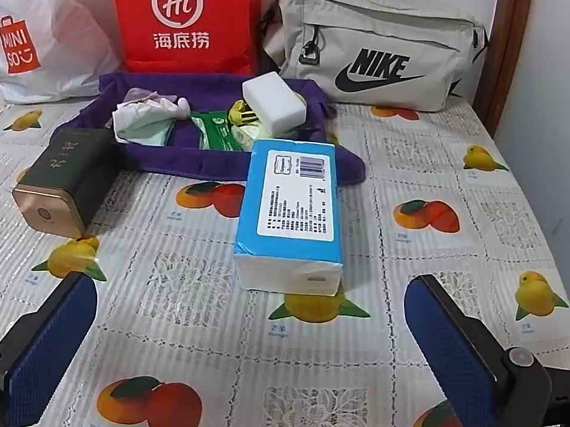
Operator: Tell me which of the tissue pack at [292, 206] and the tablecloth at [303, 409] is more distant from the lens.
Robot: The tissue pack.
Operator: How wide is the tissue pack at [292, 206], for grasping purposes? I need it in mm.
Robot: 87 mm.
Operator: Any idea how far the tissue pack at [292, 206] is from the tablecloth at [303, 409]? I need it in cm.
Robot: 17.3 cm.
